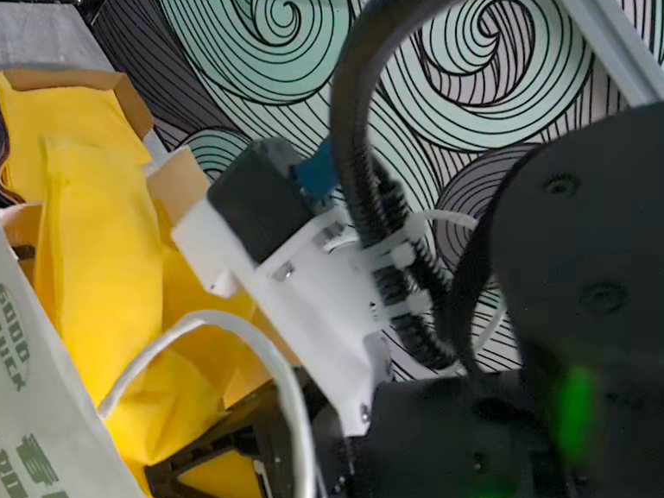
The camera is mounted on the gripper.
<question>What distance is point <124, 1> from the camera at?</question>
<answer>77.4 centimetres</answer>
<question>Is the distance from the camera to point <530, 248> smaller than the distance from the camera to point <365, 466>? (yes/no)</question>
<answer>yes</answer>
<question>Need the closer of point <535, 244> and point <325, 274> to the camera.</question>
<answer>point <535, 244></answer>
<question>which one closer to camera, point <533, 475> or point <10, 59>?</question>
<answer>point <533, 475></answer>
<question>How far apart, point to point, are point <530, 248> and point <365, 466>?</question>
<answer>9.8 centimetres</answer>
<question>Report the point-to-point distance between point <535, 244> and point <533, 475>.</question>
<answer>8.0 centimetres</answer>
